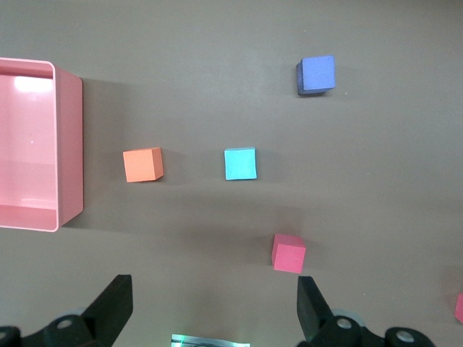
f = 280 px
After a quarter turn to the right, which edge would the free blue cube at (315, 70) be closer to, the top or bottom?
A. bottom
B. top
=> A
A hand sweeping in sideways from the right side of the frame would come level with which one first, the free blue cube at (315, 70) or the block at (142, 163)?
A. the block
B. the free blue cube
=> B
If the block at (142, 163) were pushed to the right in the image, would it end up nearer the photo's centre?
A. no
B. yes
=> B
